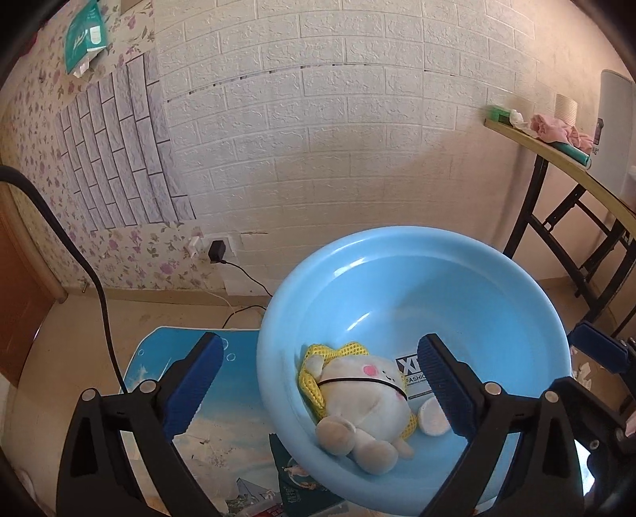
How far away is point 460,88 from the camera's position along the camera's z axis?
42.0cm

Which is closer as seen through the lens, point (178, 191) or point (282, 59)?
point (282, 59)

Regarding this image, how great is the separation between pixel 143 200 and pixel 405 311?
2.832 feet

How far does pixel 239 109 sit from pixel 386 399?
64.7 cm

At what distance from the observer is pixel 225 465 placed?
0.507ft

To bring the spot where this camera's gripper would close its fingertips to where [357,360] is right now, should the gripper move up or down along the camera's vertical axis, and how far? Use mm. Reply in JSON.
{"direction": "down", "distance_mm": 35}

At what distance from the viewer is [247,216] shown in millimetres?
717

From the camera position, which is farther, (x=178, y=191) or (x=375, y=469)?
(x=178, y=191)

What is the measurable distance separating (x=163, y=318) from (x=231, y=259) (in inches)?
20.33

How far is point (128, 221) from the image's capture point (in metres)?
0.724

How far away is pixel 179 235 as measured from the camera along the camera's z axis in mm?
768

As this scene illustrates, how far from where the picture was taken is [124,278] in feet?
3.114

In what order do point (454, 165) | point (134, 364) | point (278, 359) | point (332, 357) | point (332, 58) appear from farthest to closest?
point (454, 165)
point (332, 58)
point (134, 364)
point (332, 357)
point (278, 359)

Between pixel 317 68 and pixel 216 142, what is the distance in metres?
0.326

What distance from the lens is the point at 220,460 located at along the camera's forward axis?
0.518 ft

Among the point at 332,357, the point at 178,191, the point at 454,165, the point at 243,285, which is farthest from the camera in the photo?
the point at 243,285

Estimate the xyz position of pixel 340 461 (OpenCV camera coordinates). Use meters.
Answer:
(0.011, 0.103, 0.098)

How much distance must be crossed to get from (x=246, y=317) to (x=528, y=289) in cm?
95.2

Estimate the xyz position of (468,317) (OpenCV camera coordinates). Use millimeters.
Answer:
(165, 57, 231)

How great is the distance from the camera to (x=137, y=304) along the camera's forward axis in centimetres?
102.3

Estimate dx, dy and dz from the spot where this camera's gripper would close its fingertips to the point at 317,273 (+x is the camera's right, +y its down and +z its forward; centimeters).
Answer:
(-0.2, -2.9, 7.9)

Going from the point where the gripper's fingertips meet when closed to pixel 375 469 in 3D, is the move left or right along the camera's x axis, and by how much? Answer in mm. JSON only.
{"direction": "right", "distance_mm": 31}

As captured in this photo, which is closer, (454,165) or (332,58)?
(332,58)

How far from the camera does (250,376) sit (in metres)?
0.230

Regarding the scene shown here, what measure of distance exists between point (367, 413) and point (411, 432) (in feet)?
0.239

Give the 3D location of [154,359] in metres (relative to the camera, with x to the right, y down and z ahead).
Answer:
(-0.212, 0.119, 0.243)

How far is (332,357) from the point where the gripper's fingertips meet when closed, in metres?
0.060
